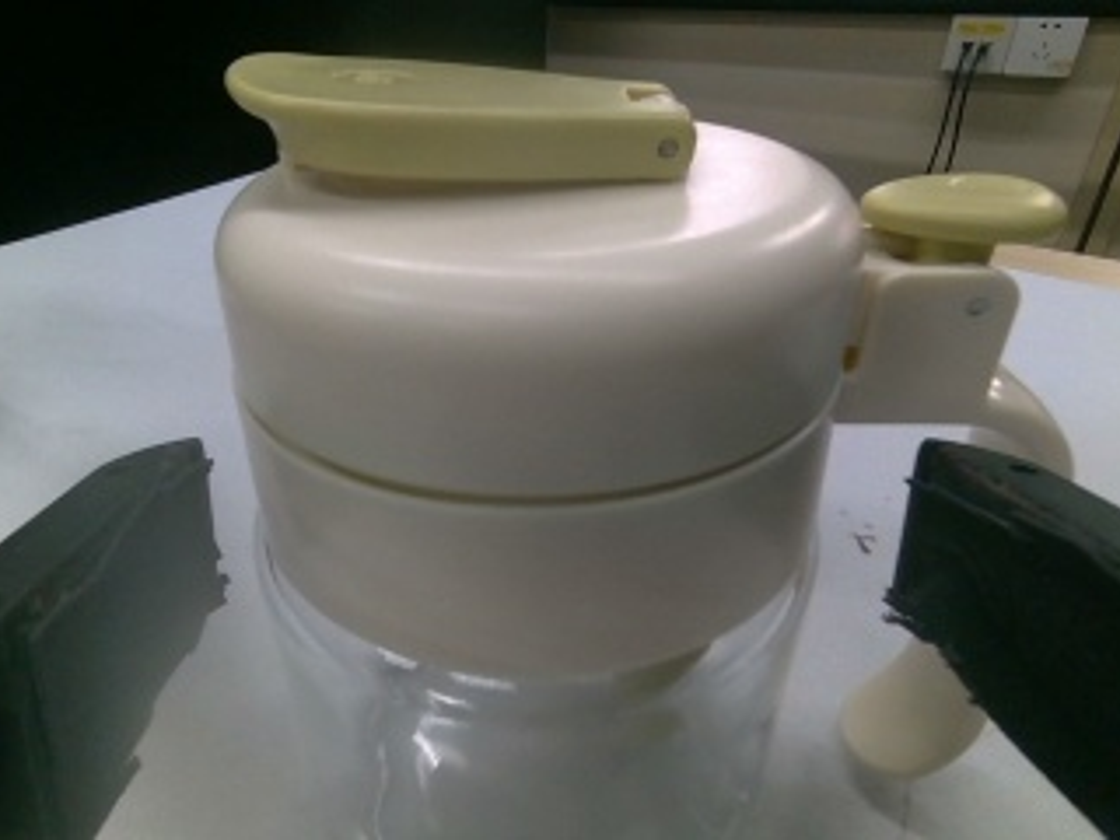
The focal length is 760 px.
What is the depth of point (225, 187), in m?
0.524
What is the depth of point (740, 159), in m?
0.090
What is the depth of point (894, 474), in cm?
22.3
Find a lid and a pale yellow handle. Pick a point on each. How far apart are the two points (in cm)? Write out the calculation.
Lid: pixel (519, 337), depth ≈ 6.7 cm
Pale yellow handle: pixel (376, 117), depth ≈ 7.8 cm
Gap across the image ≈ 2.8 cm
Depth gap = 7.8 - 6.7 = 1.1 cm
Distance = √(gap across the image² + depth gap²) = √(2.8² + 1.1²) = 3.0 cm
